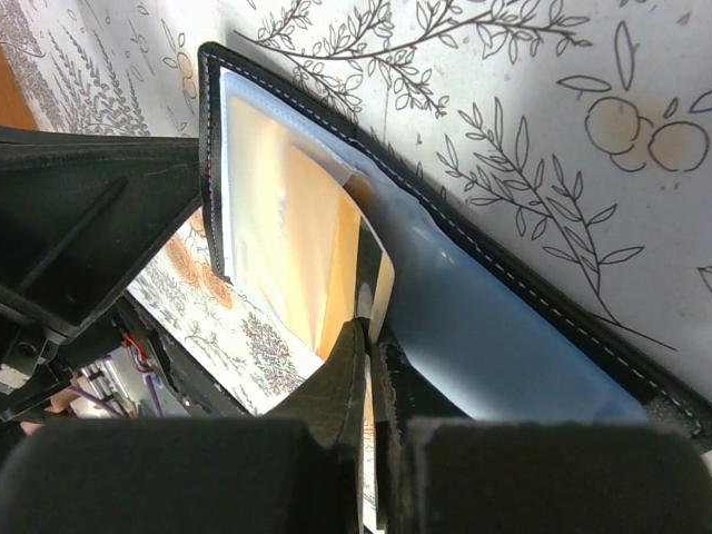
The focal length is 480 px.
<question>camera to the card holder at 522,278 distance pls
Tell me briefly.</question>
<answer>The distance between the lens and the card holder at 522,278 is 0.104 m.</answer>
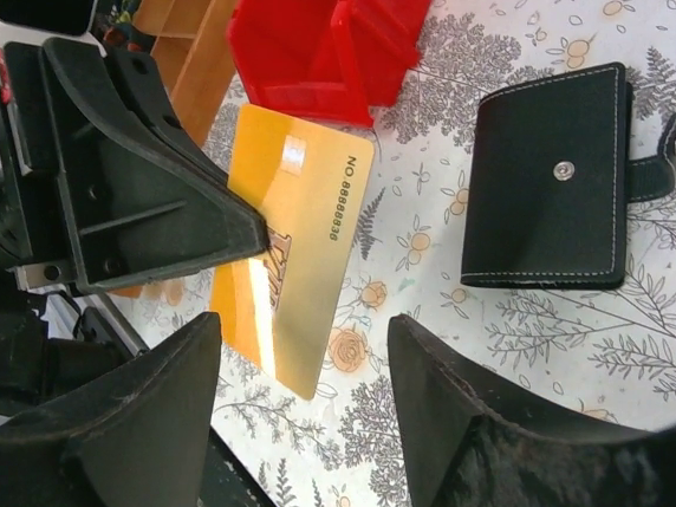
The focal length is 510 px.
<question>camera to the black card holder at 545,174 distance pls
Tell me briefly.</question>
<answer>The distance between the lens and the black card holder at 545,174 is 0.254 m.</answer>
